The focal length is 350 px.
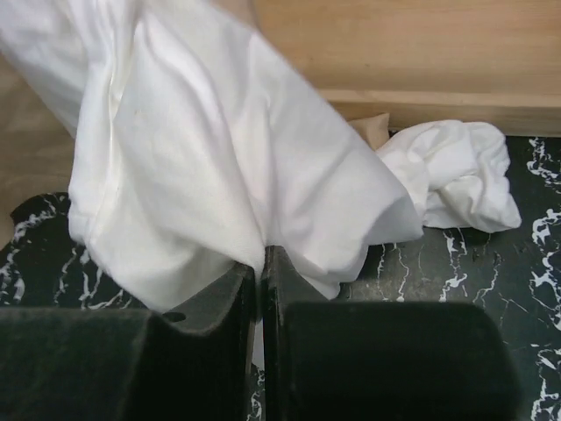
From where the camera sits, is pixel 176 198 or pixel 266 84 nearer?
pixel 176 198

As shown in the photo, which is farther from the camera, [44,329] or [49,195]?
[49,195]

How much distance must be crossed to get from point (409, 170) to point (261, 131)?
8.30 inches

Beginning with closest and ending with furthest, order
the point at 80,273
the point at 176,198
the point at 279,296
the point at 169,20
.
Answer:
1. the point at 279,296
2. the point at 176,198
3. the point at 169,20
4. the point at 80,273

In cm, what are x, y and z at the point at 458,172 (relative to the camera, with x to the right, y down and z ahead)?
(17.2, -4.0, 33.4)

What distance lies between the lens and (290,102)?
0.625 ft

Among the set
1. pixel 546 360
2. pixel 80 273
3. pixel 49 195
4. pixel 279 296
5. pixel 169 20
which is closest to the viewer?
pixel 279 296

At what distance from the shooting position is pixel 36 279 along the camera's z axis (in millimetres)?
409

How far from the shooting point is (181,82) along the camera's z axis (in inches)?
6.05

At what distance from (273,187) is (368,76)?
337mm

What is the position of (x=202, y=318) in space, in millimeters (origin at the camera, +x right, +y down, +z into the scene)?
(-16, 22, 71)

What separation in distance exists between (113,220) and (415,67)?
1.373 ft

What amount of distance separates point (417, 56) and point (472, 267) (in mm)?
273

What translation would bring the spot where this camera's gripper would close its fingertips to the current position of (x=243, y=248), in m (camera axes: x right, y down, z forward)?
(-0.006, -0.004, -0.019)

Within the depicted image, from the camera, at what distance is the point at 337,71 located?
1.469 feet

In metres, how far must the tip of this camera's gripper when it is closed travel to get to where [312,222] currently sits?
0.056

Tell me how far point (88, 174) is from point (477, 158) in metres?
0.341

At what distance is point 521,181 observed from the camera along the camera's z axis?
1.221 feet

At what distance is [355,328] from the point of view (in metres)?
0.033

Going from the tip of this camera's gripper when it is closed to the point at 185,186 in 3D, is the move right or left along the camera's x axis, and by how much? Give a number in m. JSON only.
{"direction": "left", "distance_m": 0.032}

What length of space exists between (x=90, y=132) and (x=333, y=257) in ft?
0.469

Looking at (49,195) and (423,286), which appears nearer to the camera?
(423,286)

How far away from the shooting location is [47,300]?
398 millimetres

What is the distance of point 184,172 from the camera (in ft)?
0.473

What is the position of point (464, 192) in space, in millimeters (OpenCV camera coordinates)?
(178, -21, 333)

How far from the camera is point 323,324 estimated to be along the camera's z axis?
39mm

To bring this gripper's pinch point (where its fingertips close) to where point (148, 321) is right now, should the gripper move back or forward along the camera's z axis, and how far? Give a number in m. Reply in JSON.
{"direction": "back", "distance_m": 0.113}
